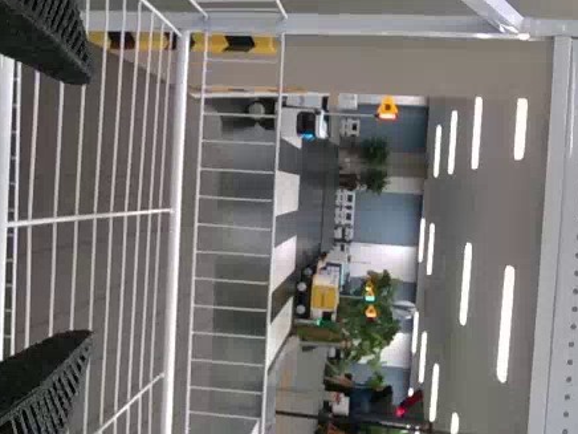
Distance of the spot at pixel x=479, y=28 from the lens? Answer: 45.9 cm
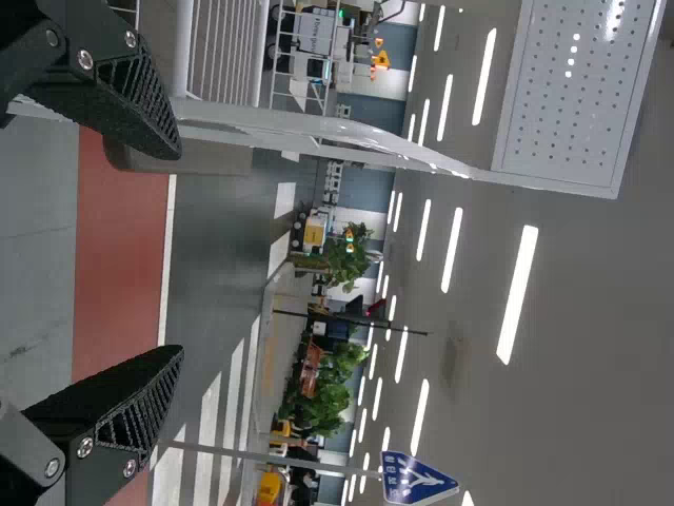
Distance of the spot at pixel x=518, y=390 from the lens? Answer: 349.5 cm
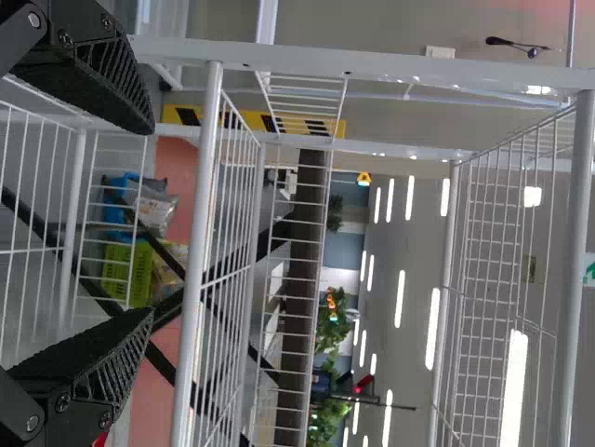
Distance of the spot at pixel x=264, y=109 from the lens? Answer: 156.0 cm
